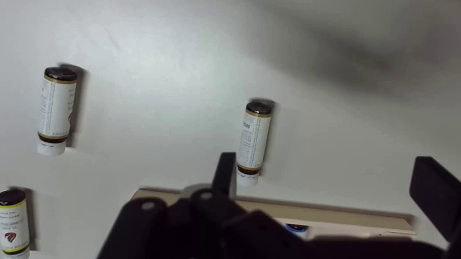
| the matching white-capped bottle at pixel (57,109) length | 0.080 m. |
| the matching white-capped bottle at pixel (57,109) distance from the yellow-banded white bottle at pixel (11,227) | 0.140 m. |
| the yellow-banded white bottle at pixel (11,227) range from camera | 0.320 m. |
